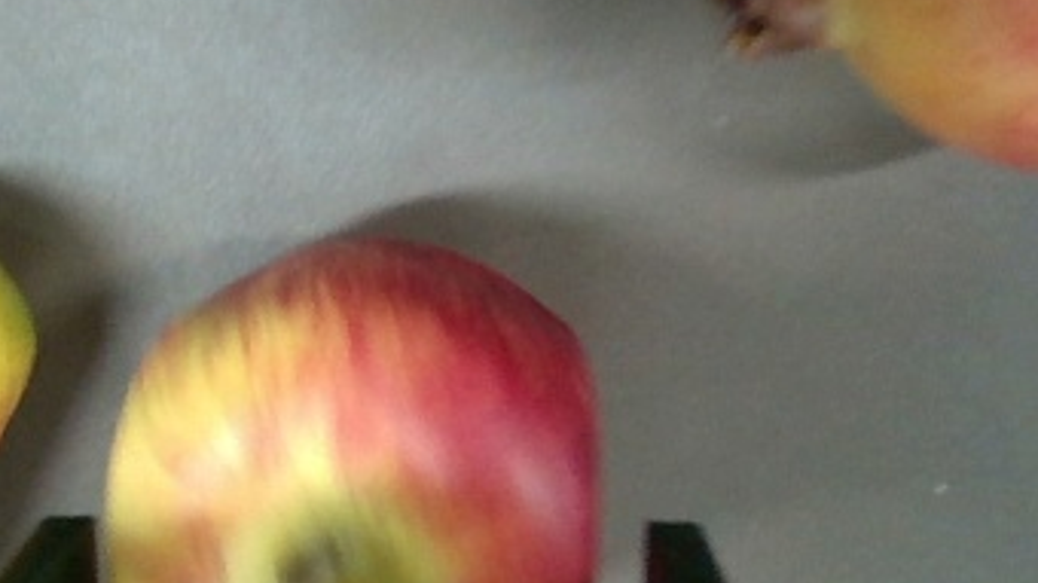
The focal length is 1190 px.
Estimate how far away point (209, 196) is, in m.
0.200
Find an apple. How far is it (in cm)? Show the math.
Position in the image: (355, 453)
Edge pixels: (105, 526), (596, 526)
Size in pixels = 596 - 105 = 491 px
Real size ≈ 6.0 cm
Distance = focal length · real size / size in pixels = 1190 · 6.0 / 491 = 14.5 cm
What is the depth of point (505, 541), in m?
0.138
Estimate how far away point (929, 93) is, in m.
0.138
